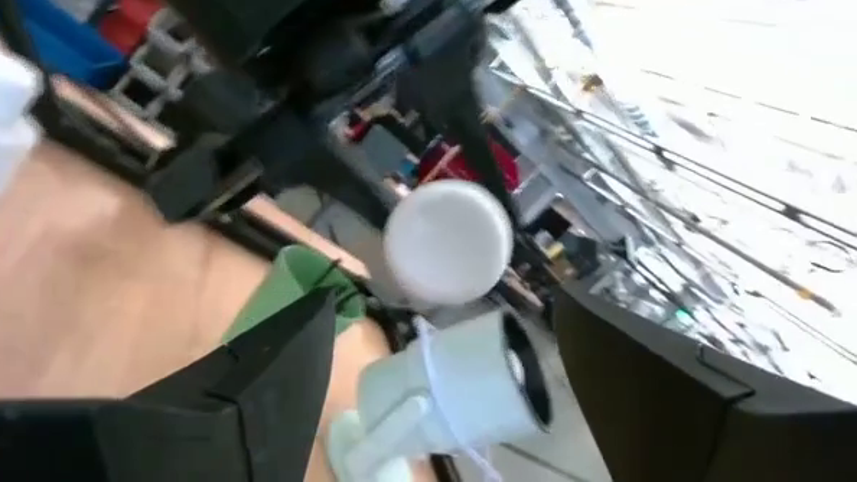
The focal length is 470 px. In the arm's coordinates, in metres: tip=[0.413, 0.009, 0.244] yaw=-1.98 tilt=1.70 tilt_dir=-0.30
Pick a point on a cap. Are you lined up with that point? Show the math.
Cap: pixel (445, 244)
Spot straight below the gripper: below the image
Error right in the image ~ -0.007 m
Error up in the image ~ 0.010 m
Image right, in the arm's axes = (cos(yaw), sin(yaw)) = (cos(-1.98), sin(-1.98)) = (-0.398, -0.917)
Image up, in the arm's axes = (-sin(yaw), cos(yaw)) = (0.917, -0.398)
Move = error right * image right + error up * image up = -0.007 * (-0.398, -0.917) + 0.010 * (0.917, -0.398) = (0.012, 0.002) m
New position = tip + move = (0.413, 0.009) + (0.012, 0.002) = (0.425, 0.011) m
Distance to move = sqrt(0.012**2 + 0.002**2) = 0.012 m
Lined up (within 0.02 m)? 0.012 < 0.02, so yes
